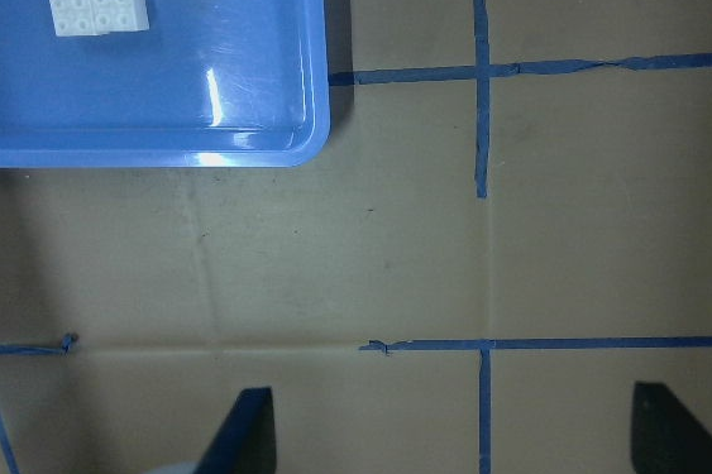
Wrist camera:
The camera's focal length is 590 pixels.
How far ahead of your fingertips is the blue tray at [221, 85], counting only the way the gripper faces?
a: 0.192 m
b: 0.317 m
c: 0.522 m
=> b
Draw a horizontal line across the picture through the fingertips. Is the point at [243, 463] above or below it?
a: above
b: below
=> b
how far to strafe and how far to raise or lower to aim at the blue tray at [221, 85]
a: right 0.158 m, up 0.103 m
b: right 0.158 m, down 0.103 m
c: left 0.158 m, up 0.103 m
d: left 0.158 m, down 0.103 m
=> c
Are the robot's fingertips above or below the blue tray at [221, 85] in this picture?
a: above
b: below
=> b
